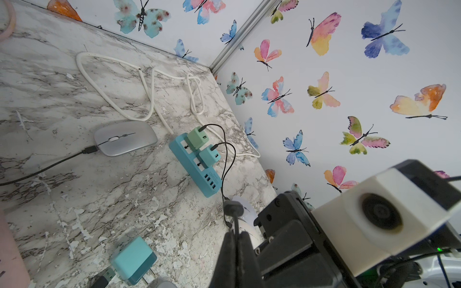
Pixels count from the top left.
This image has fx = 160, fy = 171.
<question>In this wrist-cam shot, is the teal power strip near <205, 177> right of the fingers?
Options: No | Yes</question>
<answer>No</answer>
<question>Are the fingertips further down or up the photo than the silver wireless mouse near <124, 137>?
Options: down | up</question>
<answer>down</answer>
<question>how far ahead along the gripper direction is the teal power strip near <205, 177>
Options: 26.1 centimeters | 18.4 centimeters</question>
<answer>26.1 centimeters</answer>
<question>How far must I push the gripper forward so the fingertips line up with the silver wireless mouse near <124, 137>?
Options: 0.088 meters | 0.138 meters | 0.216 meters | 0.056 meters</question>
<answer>0.216 meters</answer>
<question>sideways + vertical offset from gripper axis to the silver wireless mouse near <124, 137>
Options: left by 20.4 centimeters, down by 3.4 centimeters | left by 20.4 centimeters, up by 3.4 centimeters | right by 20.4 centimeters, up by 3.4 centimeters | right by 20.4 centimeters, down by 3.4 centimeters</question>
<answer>left by 20.4 centimeters, down by 3.4 centimeters</answer>
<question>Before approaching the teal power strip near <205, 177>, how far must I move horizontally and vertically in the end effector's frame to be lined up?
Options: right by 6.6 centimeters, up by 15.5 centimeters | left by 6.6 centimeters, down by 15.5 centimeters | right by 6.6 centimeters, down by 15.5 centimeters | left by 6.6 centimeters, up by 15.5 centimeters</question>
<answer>left by 6.6 centimeters, down by 15.5 centimeters</answer>
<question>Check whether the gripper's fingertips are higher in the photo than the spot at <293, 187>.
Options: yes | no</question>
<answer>no</answer>
